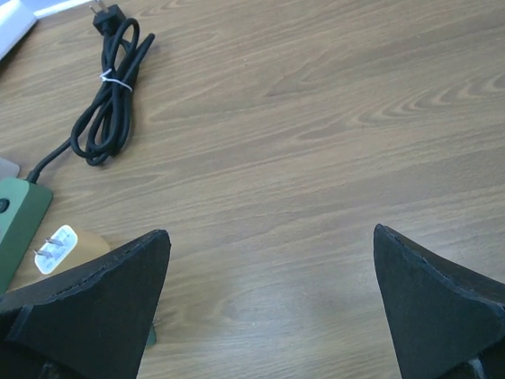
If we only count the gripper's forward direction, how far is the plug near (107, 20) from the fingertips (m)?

0.362 m

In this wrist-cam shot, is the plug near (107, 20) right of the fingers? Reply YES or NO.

NO

